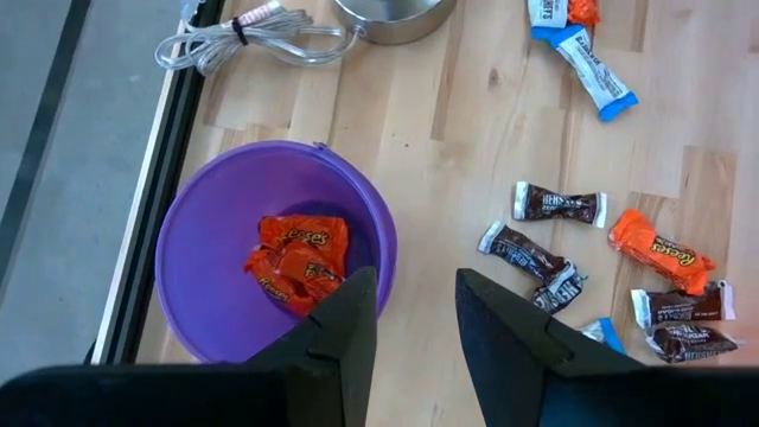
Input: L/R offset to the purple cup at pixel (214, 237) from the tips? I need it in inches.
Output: Left 5.3 inches.
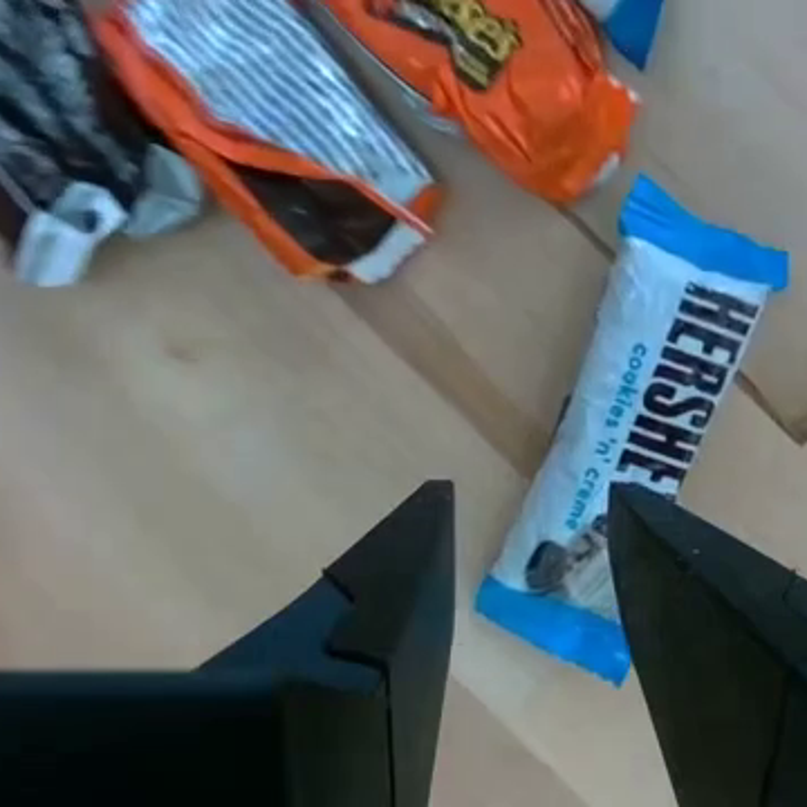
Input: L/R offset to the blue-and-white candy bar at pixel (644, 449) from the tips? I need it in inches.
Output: Right 0.7 inches.
